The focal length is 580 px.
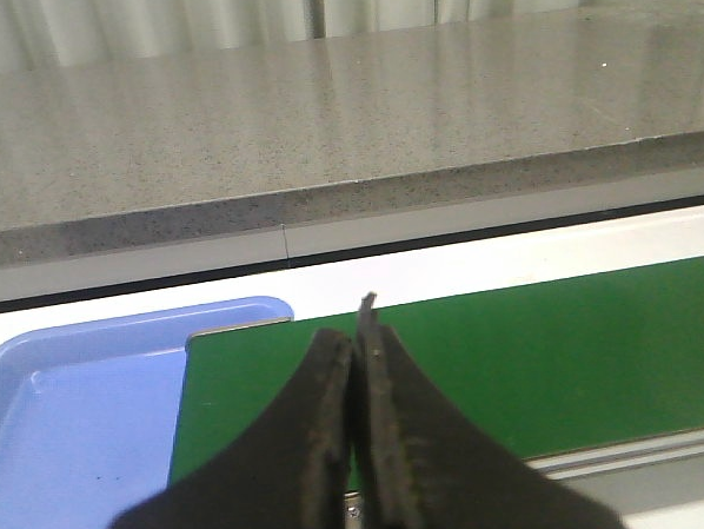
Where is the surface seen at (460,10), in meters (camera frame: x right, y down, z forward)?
(0.191, -0.445, 1.001)

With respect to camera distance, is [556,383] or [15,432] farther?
[15,432]

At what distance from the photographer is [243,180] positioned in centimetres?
58.4

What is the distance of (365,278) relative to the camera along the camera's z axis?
0.59 metres

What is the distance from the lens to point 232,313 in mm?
517

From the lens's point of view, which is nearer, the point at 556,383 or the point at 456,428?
the point at 456,428

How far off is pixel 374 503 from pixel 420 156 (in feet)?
1.77

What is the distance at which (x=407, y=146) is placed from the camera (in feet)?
2.01

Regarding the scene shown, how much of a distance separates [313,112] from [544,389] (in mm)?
480

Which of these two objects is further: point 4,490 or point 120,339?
point 120,339

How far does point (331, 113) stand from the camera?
71.6cm

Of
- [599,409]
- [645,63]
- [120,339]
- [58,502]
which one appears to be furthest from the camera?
[645,63]

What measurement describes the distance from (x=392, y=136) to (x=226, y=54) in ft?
1.59

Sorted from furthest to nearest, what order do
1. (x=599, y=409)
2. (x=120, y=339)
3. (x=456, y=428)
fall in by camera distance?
(x=120, y=339), (x=599, y=409), (x=456, y=428)

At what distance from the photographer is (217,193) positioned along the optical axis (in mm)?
564

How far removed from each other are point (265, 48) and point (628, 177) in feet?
2.11

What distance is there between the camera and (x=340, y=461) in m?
0.07

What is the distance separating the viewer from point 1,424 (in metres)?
0.47

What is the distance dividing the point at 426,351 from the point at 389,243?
0.761 ft

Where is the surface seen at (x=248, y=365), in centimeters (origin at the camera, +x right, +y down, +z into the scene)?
(-7.1, 6.9, 40.3)

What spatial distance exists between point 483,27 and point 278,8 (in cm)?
35.5

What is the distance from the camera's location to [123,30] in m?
0.97

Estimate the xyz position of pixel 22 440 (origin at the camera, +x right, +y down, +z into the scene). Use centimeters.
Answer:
(-25.1, 13.3, 45.5)
